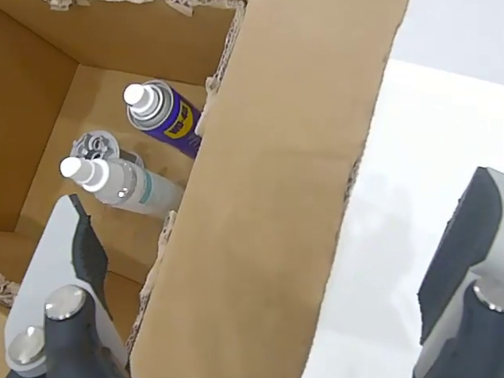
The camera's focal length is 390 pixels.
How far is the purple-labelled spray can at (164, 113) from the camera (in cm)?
31.5
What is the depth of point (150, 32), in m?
0.313
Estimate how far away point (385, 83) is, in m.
0.364
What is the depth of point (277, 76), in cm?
18.5
